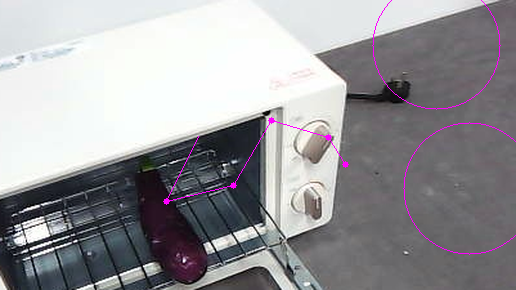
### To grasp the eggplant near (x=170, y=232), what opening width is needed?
~4.0 centimeters.

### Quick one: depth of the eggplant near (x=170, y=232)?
~51.7 centimeters.

